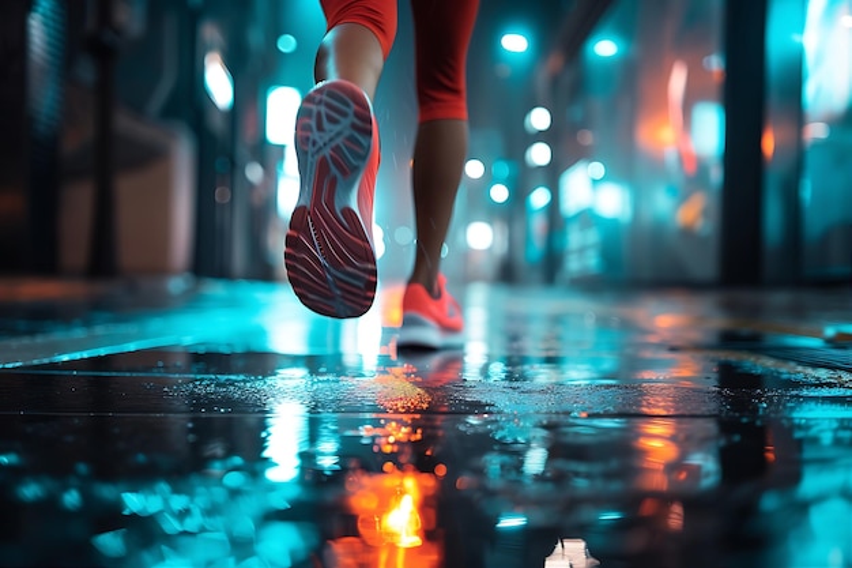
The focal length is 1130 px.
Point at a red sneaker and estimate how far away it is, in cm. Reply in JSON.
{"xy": [334, 203], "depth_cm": 123.0}
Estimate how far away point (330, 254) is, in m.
1.244
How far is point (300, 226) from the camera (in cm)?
125.2
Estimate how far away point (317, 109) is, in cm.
121.3
